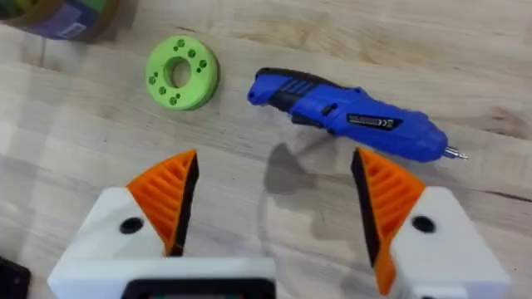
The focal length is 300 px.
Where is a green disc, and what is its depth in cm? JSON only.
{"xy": [181, 48], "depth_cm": 35.7}
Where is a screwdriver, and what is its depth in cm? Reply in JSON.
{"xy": [335, 108], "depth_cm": 29.5}
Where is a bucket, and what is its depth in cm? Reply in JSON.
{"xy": [72, 20], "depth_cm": 34.9}
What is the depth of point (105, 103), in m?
0.406
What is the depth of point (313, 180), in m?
0.345
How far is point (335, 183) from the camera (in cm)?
33.9
